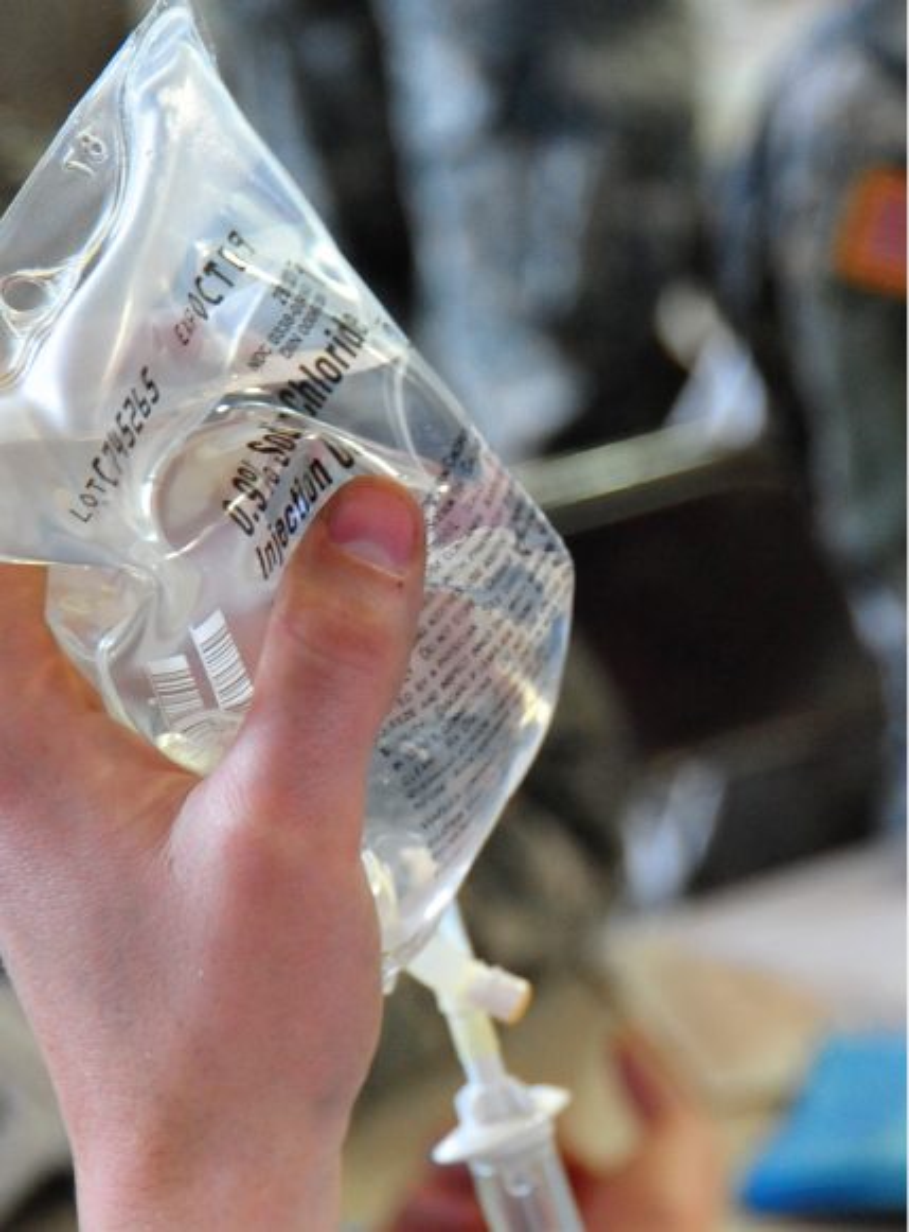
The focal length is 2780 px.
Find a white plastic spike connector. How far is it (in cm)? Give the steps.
Pixel: (501, 1122)
Edge pixels: (433, 1152), (566, 1093)
Apparent size = sqrt((566 - 433)^2 + (1152 - 1093)^2) = 145 px
Actual size ≈ 2.6 cm
Distance = focal length * actual size / apparent size = 2780 * 2.6 / 145 = 49.8 cm
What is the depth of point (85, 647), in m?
0.46
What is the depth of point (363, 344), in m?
0.45
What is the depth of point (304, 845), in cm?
43.3
